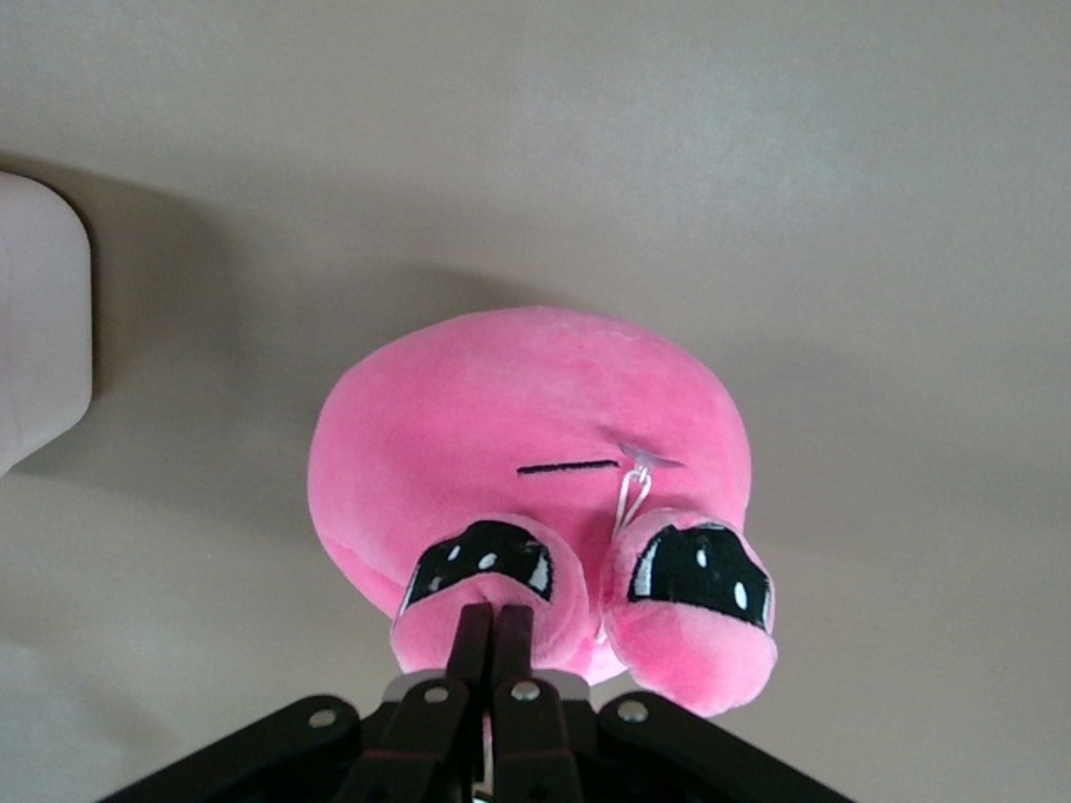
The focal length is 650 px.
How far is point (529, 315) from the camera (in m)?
0.248
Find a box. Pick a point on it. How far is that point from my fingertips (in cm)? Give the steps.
Where the fingertips would meet: at (496, 639), depth ≈ 16.4 cm
Box: at (34, 320), depth ≈ 40.9 cm
Ahead = object depth − fingertip depth = 40.9 − 16.4 = 24.5 cm
Right of the fingertips ≈ -31.1 cm
Down from the fingertips ≈ -11.3 cm
Total distance = √(ahead² + right² + down²) = √(24.5² + (-31.1)² + (-11.3)²) = 41.2 cm
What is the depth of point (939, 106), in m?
0.425
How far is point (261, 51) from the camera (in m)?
0.428
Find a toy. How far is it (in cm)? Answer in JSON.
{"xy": [521, 419], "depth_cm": 21.8}
